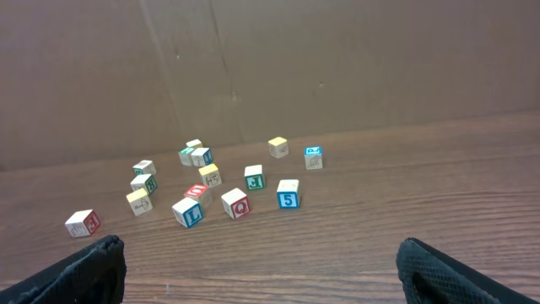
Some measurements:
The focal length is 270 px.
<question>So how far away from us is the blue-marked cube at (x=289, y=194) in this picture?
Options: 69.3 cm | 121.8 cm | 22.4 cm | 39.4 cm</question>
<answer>39.4 cm</answer>
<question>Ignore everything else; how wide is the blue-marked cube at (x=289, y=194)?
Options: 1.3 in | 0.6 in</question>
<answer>1.3 in</answer>
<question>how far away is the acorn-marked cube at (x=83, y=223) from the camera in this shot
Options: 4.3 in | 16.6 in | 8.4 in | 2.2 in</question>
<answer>16.6 in</answer>
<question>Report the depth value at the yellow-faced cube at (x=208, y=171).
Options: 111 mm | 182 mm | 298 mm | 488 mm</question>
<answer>488 mm</answer>
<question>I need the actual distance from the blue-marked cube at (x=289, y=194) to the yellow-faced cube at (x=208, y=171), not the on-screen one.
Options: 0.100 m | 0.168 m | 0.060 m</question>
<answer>0.168 m</answer>
